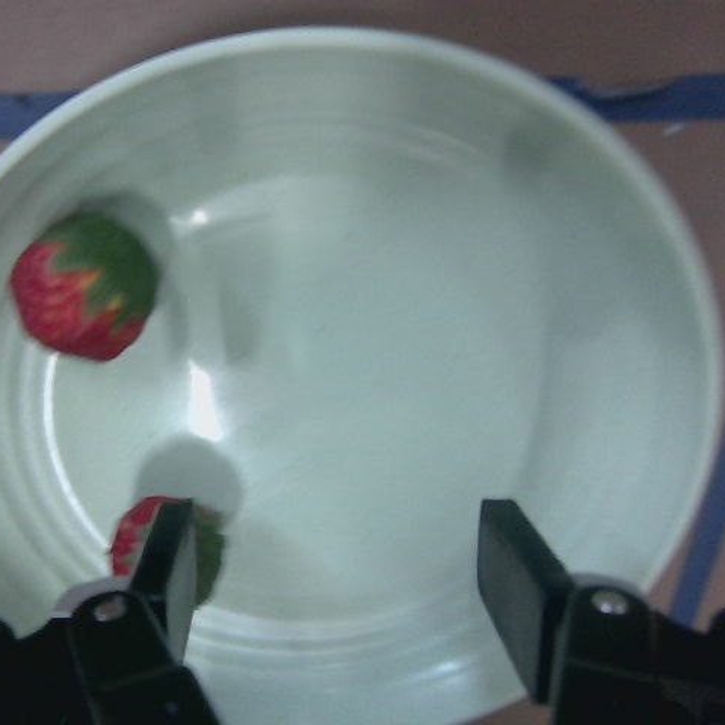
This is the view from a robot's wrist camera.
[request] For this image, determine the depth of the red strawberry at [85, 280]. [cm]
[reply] around 14.5 cm
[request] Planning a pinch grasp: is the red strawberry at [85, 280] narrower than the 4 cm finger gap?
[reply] yes
